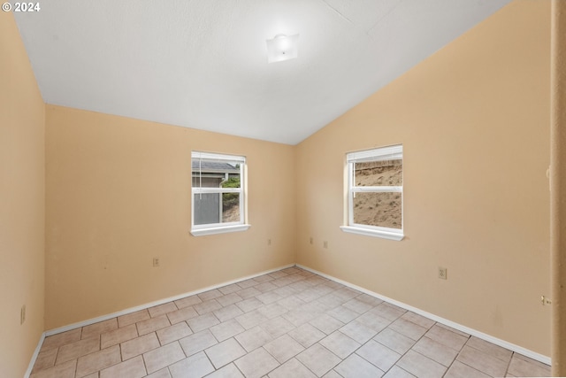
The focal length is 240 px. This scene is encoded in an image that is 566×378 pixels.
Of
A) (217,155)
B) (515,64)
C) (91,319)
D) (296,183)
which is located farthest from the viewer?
(296,183)

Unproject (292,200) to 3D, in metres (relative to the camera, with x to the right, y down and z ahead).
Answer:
(0.16, 0.20, 4.05)

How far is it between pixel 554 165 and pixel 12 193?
2331 millimetres

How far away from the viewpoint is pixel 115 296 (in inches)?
97.1

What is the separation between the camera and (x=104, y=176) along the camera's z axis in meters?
2.41

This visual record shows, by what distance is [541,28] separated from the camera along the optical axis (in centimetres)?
182

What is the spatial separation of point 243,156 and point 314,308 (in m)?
2.20

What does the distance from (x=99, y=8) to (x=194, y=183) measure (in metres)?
1.93

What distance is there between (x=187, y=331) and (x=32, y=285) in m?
1.25

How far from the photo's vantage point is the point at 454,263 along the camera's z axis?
2.28 m

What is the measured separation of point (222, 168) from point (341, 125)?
1.79 m

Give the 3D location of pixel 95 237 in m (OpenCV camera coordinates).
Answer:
(-1.87, 0.48, 2.37)

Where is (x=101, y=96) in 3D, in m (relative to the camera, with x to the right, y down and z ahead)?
(-1.67, -0.85, 2.19)

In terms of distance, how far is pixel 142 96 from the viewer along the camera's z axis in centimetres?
228

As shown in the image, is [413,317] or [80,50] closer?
[80,50]

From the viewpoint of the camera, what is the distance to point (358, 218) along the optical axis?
3.28m

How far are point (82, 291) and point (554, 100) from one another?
3.27 m

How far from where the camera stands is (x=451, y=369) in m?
1.76

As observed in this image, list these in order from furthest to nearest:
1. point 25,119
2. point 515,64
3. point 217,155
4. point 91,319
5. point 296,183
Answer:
point 296,183, point 217,155, point 91,319, point 515,64, point 25,119

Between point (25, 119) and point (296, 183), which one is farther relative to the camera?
point (296, 183)

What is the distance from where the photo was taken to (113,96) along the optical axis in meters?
2.22

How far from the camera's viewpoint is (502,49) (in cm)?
200
